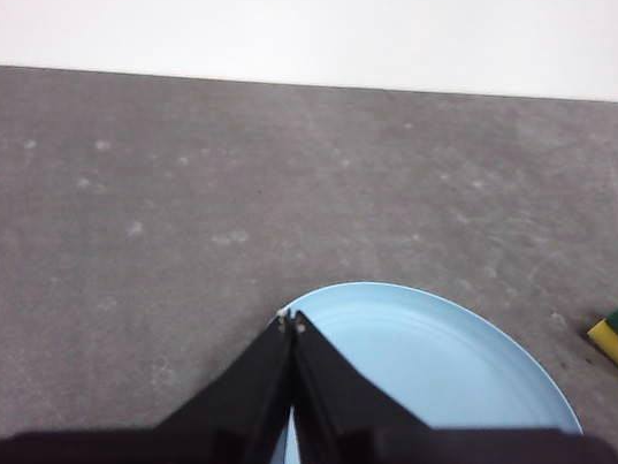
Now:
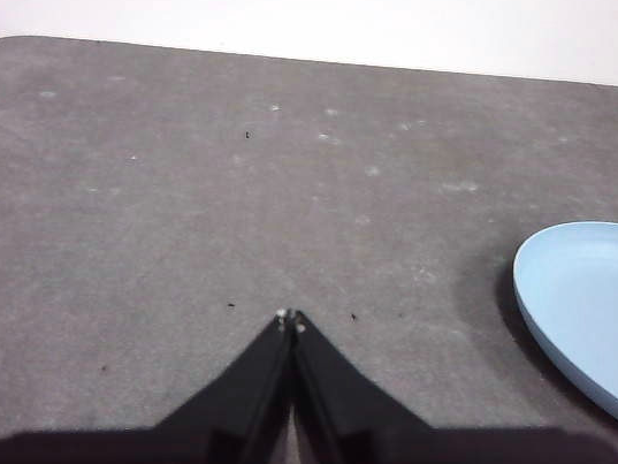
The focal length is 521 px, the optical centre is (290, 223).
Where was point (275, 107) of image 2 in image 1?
[31, 144]
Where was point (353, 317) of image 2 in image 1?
hidden
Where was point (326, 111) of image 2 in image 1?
[95, 144]
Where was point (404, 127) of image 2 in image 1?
[184, 161]
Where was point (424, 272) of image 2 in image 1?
[165, 370]
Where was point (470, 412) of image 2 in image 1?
out of view
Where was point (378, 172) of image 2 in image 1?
[141, 228]
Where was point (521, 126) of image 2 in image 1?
[308, 149]
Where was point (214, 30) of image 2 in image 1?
out of view
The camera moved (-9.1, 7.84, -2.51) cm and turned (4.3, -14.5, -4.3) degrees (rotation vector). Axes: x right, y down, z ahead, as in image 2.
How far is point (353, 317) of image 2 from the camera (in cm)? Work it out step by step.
Match in image 1: hidden, so can't triangulate
Estimated depth ≈ 30.6 cm
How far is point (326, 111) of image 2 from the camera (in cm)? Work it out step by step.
Match in image 1: (95, 144)
Lens distortion: small
Without the rotation = (95, 144) rotated by (-4.3, 14.5, 4.3) degrees = (241, 178)
Disparity in x = 241 − 326 = -85 px
Pixels from centre = 241 − 290 = -49 px
Depth = (focal length × move right − pixels from centre × move ahead) ÷ disparity = (521 × (-9.1) − (-49) × (-2.51)) ÷ (-85) = (-4741.1 − 122.99) ÷ (-85) = -4864.09 ÷ (-85) = 57.2 cm
